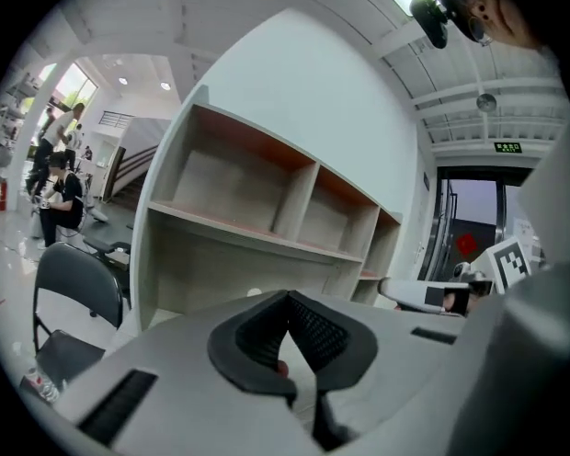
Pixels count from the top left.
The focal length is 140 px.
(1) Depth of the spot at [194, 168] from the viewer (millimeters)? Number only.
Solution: 322
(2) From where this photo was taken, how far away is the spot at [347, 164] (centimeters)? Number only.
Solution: 53.3
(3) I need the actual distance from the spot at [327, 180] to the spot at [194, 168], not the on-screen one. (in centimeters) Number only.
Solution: 39.0
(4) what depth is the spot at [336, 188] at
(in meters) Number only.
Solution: 0.445
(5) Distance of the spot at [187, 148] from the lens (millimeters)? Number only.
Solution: 268
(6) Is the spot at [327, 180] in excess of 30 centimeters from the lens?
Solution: Yep
